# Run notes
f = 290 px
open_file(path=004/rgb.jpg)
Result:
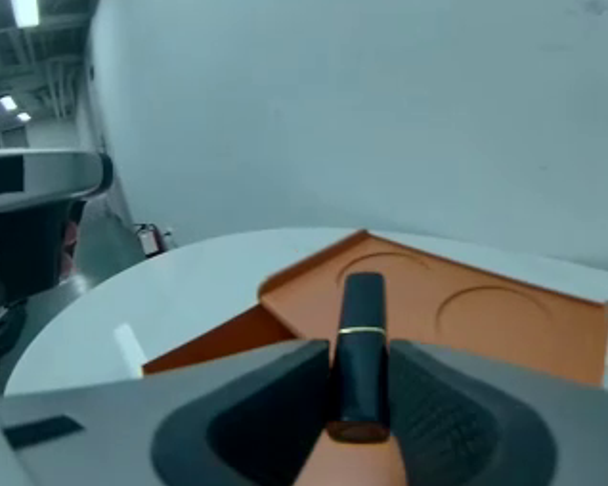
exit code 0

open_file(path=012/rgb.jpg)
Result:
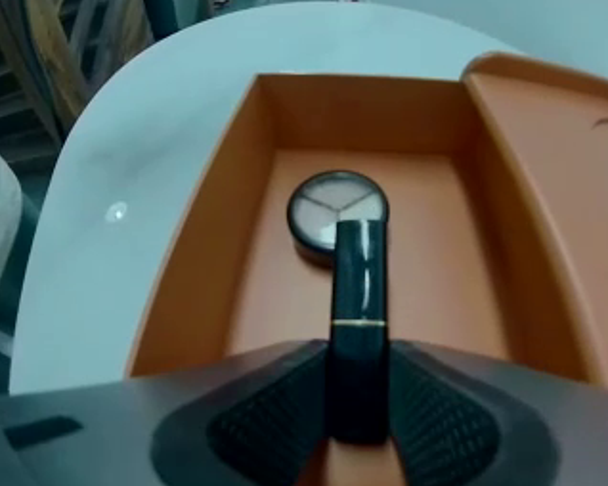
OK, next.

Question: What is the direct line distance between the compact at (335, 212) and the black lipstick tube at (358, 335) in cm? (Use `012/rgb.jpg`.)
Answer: Estimated: 5.6 centimeters.

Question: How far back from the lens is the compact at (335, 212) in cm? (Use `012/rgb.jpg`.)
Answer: Roughly 13.5 centimeters.

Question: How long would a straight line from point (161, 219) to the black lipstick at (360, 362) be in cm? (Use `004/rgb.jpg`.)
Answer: 179.5 centimeters

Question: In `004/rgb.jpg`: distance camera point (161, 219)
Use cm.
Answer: About 167.5 centimeters from the camera.

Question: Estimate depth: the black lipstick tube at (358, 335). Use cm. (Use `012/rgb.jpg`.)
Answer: Depth: 11.2 centimeters.

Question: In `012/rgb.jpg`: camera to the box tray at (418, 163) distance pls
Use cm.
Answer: 16.5 centimeters, roughly.

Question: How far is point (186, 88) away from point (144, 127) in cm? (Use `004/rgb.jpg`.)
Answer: ~67.7 centimeters

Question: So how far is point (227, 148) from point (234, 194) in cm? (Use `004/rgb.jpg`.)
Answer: Straight line: 13.9 centimeters.

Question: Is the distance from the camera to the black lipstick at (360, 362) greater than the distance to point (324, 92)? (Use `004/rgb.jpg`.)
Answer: no

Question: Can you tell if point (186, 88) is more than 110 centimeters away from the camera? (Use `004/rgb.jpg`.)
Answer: no

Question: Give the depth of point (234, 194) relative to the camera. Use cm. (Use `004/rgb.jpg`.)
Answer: About 86.6 centimeters.

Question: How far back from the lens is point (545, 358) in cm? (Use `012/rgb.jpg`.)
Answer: 7.9 centimeters.

